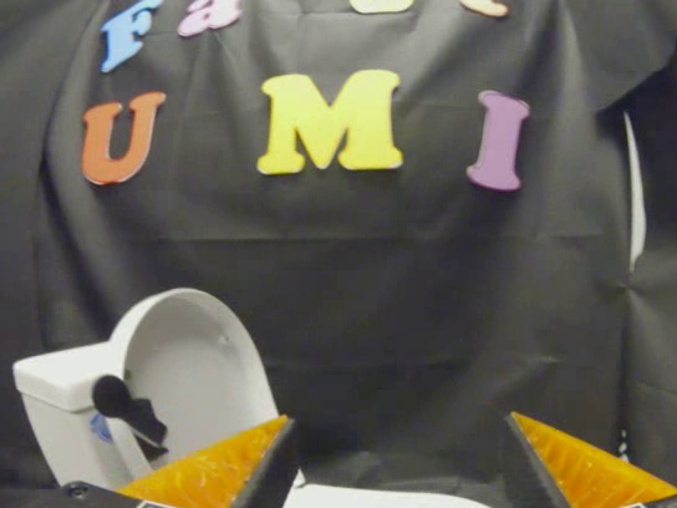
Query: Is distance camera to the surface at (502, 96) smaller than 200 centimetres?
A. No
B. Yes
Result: B
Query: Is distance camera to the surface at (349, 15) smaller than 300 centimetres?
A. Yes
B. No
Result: A
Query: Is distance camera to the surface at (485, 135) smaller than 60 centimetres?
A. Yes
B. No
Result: B
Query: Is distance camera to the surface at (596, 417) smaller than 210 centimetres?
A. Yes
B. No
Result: A
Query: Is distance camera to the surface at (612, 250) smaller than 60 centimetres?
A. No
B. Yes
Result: A
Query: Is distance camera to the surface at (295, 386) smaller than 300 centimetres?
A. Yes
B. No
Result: A
